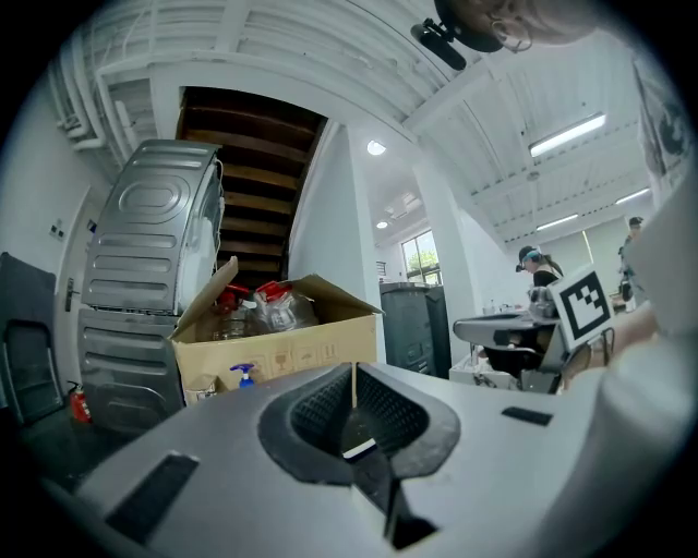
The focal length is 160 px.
Estimate, in the real 3D scene, the distance from point 495,216 to point 491,343.
A. 3.06 m B. 4.35 m
B

7 m: is point 495,216 farther than that from the camera?
A. No B. Yes
A

Point 478,265 vs point 286,202: is the first one farther from the camera?
A. No B. Yes
B

Which one is less deep in the scene, point 343,254 or point 326,128?
A. point 343,254 B. point 326,128
A

What's the camera depth reading for point 491,343?
A. 0.11 m B. 0.15 m
B

At what distance from the camera does point 237,361 appear?
A. 0.07 m B. 0.14 m C. 0.29 m D. 0.04 m
C

